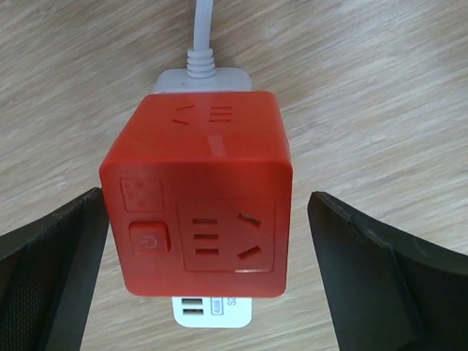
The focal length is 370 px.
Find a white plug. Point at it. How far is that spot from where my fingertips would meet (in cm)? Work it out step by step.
Where the fingertips would meet: at (208, 196), depth ≈ 14.9 cm
White plug: at (194, 312), depth ≈ 22.7 cm
Forward = object depth - fingertip depth = 22.7 - 14.9 = 7.8 cm
Right of the fingertips ≈ -1.1 cm
Down from the fingertips ≈ 8.2 cm
Straight-line distance = √(forward² + right² + down²) = √(7.8² + (-1.1)² + 8.2²) = 11.4 cm
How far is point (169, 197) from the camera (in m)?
0.113
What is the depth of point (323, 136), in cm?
19.8
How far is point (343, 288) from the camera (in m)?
0.111
